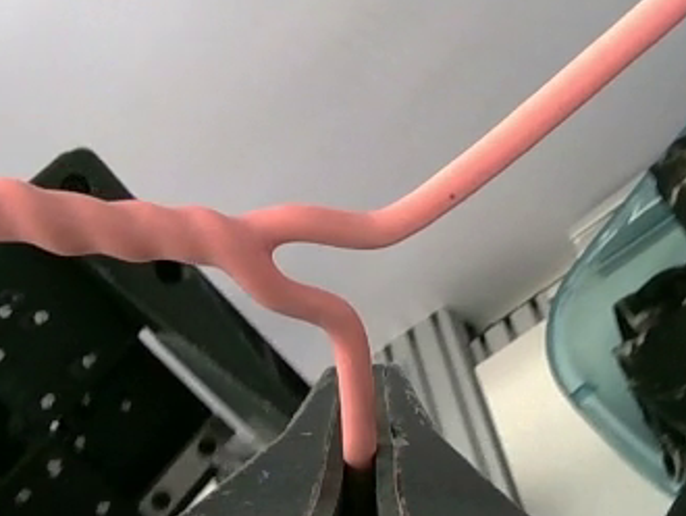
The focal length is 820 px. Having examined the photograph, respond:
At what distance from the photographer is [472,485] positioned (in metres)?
0.088

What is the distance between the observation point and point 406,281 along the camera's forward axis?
0.760 metres

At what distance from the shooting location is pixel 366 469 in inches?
3.77

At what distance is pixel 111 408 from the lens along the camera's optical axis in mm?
222

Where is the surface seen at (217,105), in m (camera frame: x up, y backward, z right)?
(0.111, -0.601, -0.091)

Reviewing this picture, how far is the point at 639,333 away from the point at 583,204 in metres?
0.167

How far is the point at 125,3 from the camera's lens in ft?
1.781

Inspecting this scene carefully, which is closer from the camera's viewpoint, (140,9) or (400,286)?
(140,9)

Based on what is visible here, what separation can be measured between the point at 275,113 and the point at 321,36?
0.070 meters

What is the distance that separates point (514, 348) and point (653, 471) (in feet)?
0.768

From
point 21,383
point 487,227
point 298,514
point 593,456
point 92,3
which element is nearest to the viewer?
point 298,514

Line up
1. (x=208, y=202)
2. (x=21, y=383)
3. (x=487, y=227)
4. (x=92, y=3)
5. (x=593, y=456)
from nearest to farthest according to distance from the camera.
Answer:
(x=21, y=383)
(x=92, y=3)
(x=593, y=456)
(x=208, y=202)
(x=487, y=227)

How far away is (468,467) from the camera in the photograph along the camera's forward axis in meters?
0.095

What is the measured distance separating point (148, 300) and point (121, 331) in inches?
0.91

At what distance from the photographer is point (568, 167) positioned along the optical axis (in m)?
0.679

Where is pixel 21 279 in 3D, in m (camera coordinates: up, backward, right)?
(-0.006, -0.213, -0.082)

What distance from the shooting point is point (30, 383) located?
21.2 cm

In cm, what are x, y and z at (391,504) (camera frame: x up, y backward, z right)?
(-2.6, -8.4, 0.5)

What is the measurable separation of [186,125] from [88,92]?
0.071 m

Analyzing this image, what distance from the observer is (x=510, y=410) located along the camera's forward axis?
67.3 cm

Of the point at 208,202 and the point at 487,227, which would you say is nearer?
the point at 208,202

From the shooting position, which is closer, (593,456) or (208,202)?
(593,456)

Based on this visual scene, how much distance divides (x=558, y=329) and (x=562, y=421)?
9.4 centimetres
